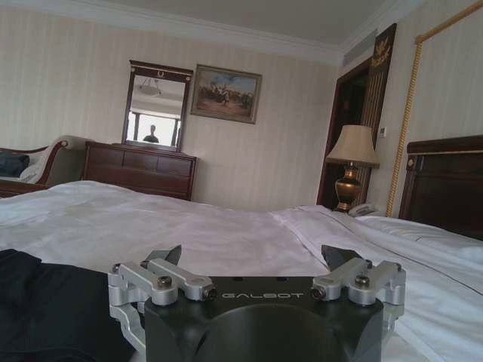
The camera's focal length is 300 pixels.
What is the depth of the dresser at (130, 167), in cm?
311.8
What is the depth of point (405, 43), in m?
2.34
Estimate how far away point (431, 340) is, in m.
0.46
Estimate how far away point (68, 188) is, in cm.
141.3
